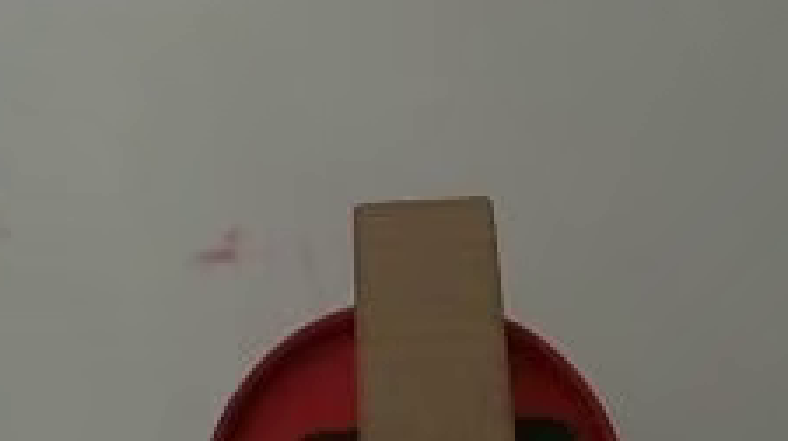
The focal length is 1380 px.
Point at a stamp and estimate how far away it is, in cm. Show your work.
Pixel: (429, 407)
Edges: (359, 415), (513, 408)
Span in pixels = √((513 - 359)² + (415 - 408)²) = 154 px
Physical span ≈ 1.8 cm
Depth = focal length · physical span / span in pixels = 1380 · 1.8 / 154 = 16.1 cm
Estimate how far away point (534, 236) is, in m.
0.239
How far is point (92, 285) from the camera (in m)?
0.234
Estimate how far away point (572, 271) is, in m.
0.235
